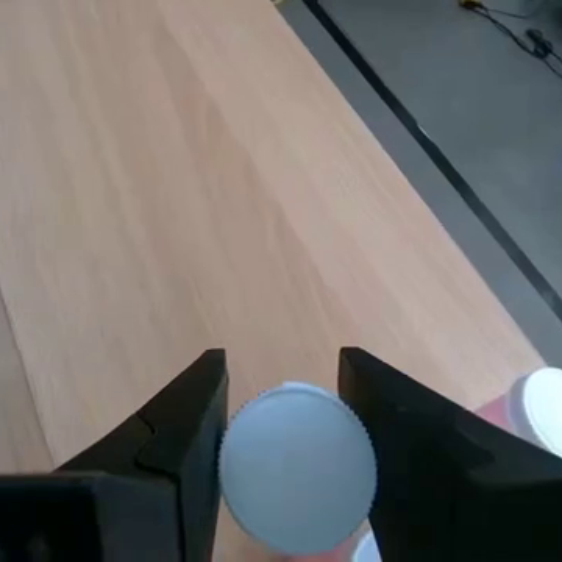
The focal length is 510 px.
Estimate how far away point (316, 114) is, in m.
0.26
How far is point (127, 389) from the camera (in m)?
0.17
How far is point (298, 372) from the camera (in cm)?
18.4
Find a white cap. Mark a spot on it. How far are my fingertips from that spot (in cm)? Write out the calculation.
Where the fingertips would meet: at (291, 366), depth ≈ 10.9 cm
White cap: at (297, 455), depth ≈ 8.1 cm
Forward = object depth - fingertip depth = 8.1 - 10.9 = -2.8 cm
Right of the fingertips ≈ -0.2 cm
Down from the fingertips ≈ 1.0 cm
Total distance = √(forward² + right² + down²) = √((-2.8)² + (-0.2)² + 1.0²) = 3.0 cm
